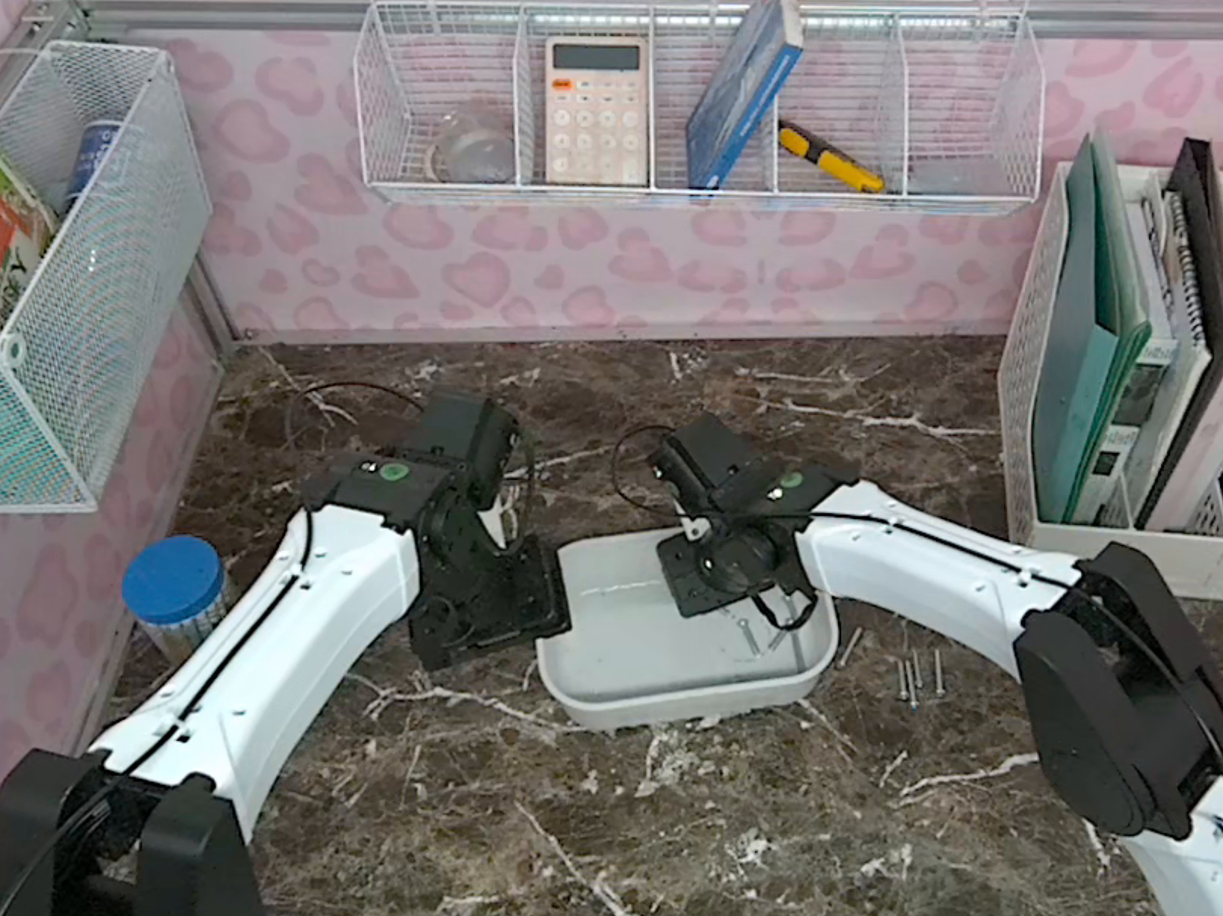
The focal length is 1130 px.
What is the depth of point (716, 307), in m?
1.258
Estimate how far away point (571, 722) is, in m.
0.945
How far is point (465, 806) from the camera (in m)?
0.902
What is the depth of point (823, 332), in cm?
124.1
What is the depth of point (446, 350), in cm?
123.2
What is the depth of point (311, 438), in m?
1.156
